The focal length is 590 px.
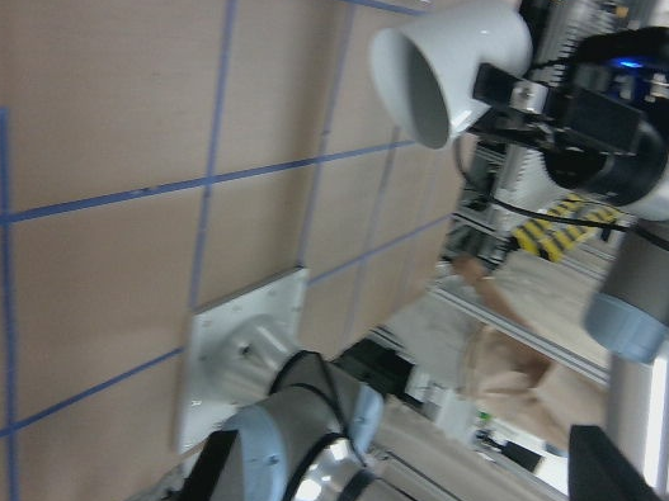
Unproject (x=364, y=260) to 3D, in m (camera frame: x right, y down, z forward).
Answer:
(0.063, 0.021, 1.213)

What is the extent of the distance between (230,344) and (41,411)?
286 mm

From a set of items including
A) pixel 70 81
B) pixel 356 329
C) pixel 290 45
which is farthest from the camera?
pixel 356 329

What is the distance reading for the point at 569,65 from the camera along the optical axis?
0.399m

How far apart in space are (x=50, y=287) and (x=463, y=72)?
46.2 centimetres

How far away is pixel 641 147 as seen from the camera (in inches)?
15.72

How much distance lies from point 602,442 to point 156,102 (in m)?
0.565

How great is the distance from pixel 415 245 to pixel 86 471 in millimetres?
885

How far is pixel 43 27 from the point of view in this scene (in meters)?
0.481

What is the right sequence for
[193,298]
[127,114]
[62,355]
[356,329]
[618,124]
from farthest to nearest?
[356,329] → [193,298] → [62,355] → [127,114] → [618,124]

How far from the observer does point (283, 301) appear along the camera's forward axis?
38.47 inches

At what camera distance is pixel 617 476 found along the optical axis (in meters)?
0.120

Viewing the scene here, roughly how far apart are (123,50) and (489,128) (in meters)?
0.349

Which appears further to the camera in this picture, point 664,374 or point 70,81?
point 664,374

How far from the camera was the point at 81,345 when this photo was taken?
2.202 feet

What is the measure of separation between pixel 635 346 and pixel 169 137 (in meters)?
0.503

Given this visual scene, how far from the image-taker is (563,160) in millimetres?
423

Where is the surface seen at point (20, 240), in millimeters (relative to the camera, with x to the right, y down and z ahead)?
(-287, -10, 551)

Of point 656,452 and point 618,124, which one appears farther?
point 656,452

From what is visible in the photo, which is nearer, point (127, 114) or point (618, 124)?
point (618, 124)

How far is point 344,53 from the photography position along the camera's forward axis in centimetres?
84.3

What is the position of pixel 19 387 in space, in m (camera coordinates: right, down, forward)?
(-0.325, 0.142, 0.625)

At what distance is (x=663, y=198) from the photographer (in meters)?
0.428
